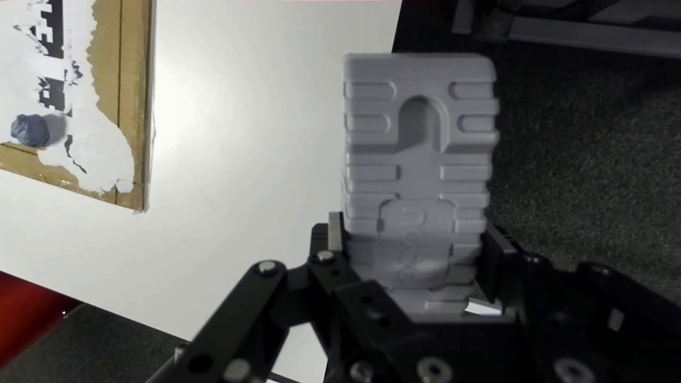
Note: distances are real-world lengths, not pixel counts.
A straight line from pixel (363, 83) to pixel (57, 194) would be fourteen inches long.
A straight line from the white table @ (244, 132) to pixel (338, 52) would be four inches long.
A straight line from pixel (7, 121) to the cardboard sheet @ (132, 106) would be six inches long.
A straight line from pixel (509, 151) to the whiteboard eraser @ (421, 169) would be thirty-six inches long.
